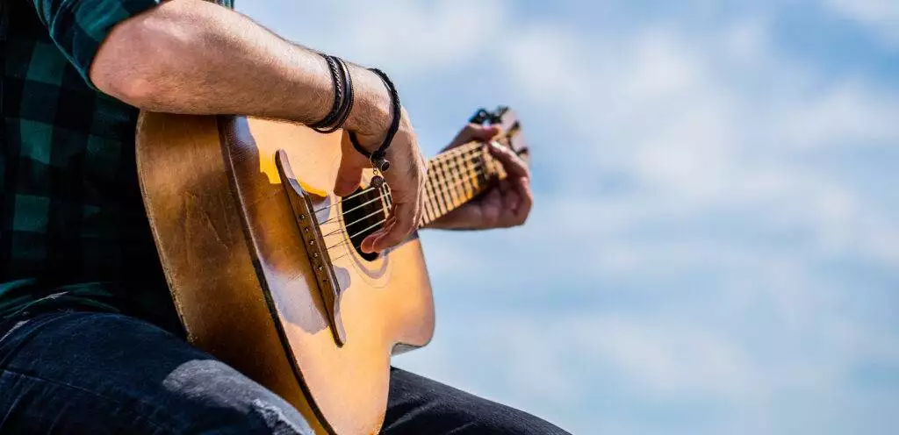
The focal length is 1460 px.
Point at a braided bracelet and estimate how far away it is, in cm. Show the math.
Location: (391, 132)
Opposite edges: (372, 182), (389, 77)
Size in the image = √((389 − 372)² + (182 − 77)²) = 106 px
True size ≈ 8.6 cm
Depth = focal length × true size / size in the image = 1460 × 8.6 / 106 = 118.5 cm
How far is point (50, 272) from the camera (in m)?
1.108
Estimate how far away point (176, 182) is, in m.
1.057
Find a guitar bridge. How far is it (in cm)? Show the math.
Location: (312, 246)
Opposite edges: (281, 149), (345, 341)
Size in the image = √((345 − 281)² + (341 − 149)²) = 202 px
True size ≈ 15.5 cm
Depth = focal length × true size / size in the image = 1460 × 15.5 / 202 = 112.0 cm
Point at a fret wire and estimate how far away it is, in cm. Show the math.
Location: (439, 191)
Opposite edges: (437, 159), (444, 214)
Size in the image = √((444 − 437)² + (214 − 159)²) = 55 px
True size ≈ 5.8 cm
Depth = focal length × true size / size in the image = 1460 × 5.8 / 55 = 154.0 cm
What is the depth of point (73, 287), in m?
1.097
